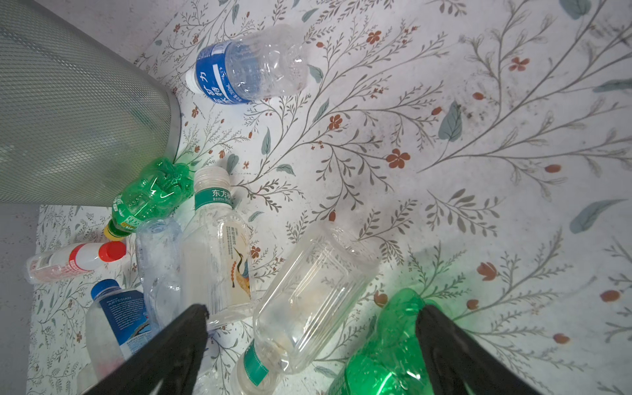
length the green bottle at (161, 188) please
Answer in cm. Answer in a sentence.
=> A ruler laid along the green bottle at (161, 188) would read about 16.5 cm.
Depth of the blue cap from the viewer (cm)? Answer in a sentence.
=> From where the picture was taken, the blue cap is about 32.2 cm away.
